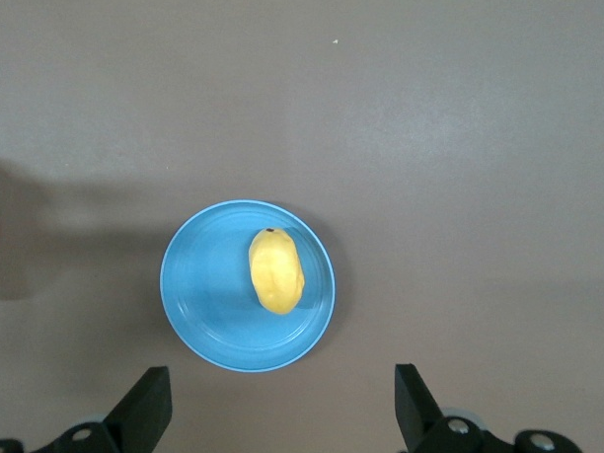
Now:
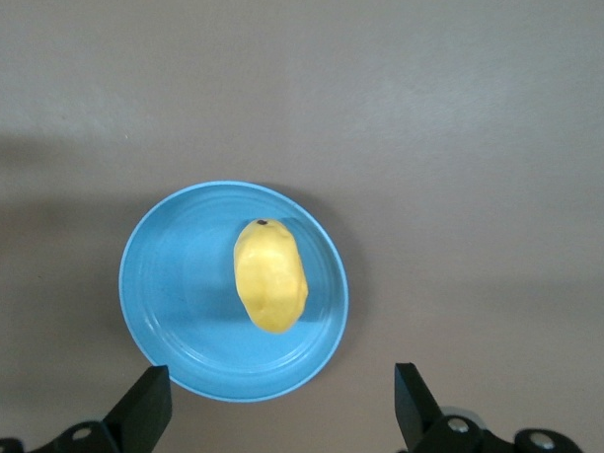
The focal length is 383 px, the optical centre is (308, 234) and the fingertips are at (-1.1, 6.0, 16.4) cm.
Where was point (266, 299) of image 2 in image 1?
[273, 285]
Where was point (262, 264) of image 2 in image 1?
[270, 259]
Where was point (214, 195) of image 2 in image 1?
[233, 211]
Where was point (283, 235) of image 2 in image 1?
[286, 239]
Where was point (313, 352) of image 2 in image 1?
[309, 332]
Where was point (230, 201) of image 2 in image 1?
[246, 215]
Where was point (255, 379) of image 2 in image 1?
[263, 354]
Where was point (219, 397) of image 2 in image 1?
[235, 368]
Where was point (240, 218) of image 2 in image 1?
[253, 228]
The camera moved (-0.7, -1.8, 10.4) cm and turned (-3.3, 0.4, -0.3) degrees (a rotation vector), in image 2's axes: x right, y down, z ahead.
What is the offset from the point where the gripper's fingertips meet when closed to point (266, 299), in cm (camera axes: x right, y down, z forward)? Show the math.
Same point in image 1: (273, 285)
Lens distortion: small
With the camera's turn undone = (273, 285) rotated by (3.3, -0.4, 0.3) degrees = (270, 263)
Parallax in y = 263 - 299 = -36 px
Pixels from centre = 263 - 234 = 29 px
Depth = (focal length · move down - pixels from centre · move ahead) / parallax = (383 · (-1.8) - 29 · 10.4) / (-36) = (-689.4 - 301.6) / (-36) = -991 / (-36) = 27.5 cm
Right of the camera = (x - centre x) · depth / focal length = (266 - 308) · 27.5 / 383 = -3.0 cm
Down from the camera = (y - centre y) · depth / focal length = (299 - 234) · 27.5 / 383 = 4.7 cm
Offset = (right, down, depth) - fingertips = (-3.0, 4.7, 27.5) - (-1.1, 6.0, 16.4) = (-1.9, -1.3, 11.1) cm
Between the fingers? no
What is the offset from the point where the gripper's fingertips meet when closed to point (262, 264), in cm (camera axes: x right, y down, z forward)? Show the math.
Same point in image 1: (270, 259)
Lens distortion: small
With the camera's turn undone = (270, 259) rotated by (3.3, -0.4, 0.3) degrees = (267, 237)
Parallax in y = 237 - 264 = -27 px
Pixels from centre = 237 - 234 = 3 px
Depth = (focal length · move down - pixels from centre · move ahead) / parallax = (383 · (-1.8) - 3 · 10.4) / (-27) = (-689.4 - 31.2) / (-27) = -720.6 / (-27) = 26.7 cm
Right of the camera = (x - centre x) · depth / focal length = (262 - 308) · 26.7 / 383 = -3.2 cm
Down from the camera = (y - centre y) · depth / focal length = (264 - 234) · 26.7 / 383 = 2.1 cm
Offset = (right, down, depth) - fingertips = (-3.2, 2.1, 26.7) - (-1.1, 6.0, 16.4) = (-2.1, -3.9, 10.3) cm
Between the fingers? no
